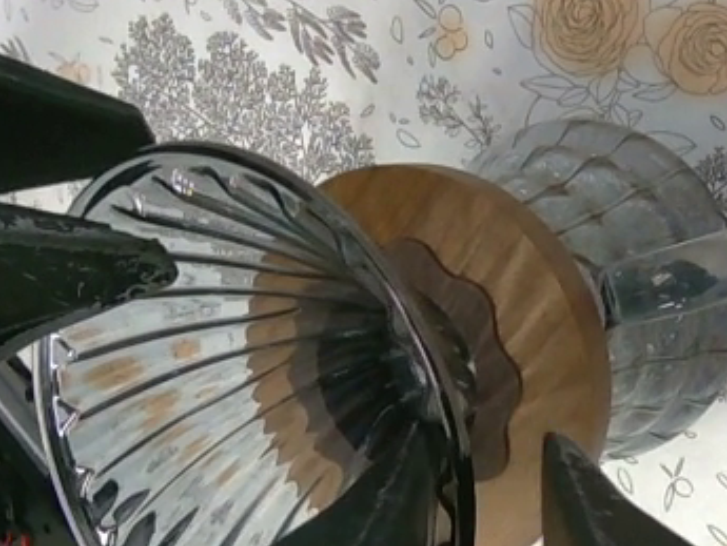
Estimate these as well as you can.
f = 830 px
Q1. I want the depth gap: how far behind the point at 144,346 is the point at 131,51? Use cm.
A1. 20.2 centimeters.

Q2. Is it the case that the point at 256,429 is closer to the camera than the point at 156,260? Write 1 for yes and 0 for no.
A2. 0

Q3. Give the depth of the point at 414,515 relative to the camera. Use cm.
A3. 10.0 centimeters.

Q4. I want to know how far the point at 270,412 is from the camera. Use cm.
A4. 20.5 centimeters.

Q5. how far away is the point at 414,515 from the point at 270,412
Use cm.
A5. 10.9 centimeters.

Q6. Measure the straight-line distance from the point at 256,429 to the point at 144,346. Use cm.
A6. 3.2 centimeters.

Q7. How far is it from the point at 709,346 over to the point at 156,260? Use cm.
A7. 15.5 centimeters.

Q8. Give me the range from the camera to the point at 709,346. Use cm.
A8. 23.0 centimeters.

